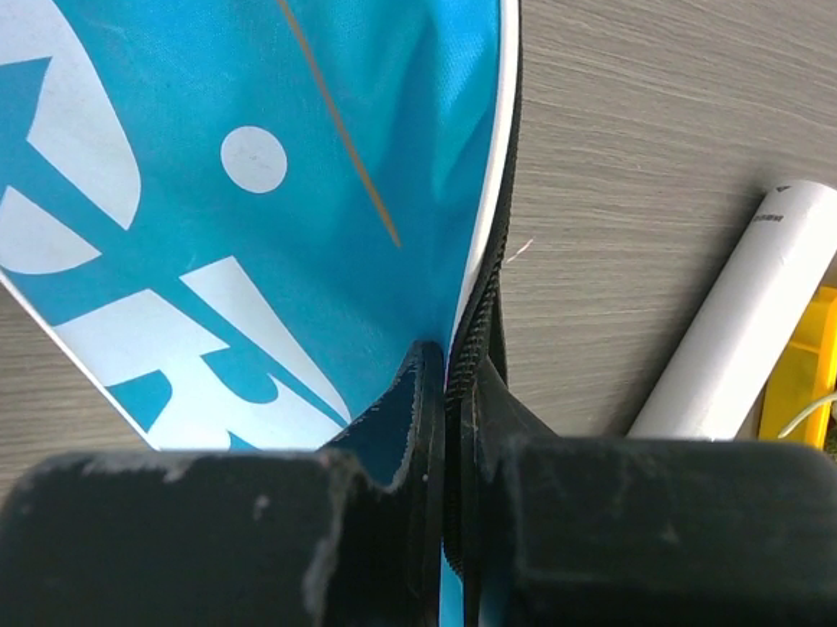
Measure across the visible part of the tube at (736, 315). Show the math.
Physical size ≈ 6.3 cm
Opposite edges: (707, 298), (785, 343)
Size in the image = sqrt((785 - 707)^2 + (343 - 298)^2) = 90 px
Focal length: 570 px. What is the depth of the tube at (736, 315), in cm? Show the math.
Distance from the camera = focal length * physical size / size in the image = 570 * 6.3 / 90 = 39.9 cm
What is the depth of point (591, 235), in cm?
38.5
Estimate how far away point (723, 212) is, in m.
0.455
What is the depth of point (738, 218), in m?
0.467
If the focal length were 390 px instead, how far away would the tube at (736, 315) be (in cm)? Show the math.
Distance from the camera = focal length * physical size / size in the image = 390 * 6.3 / 90 = 27.3 cm
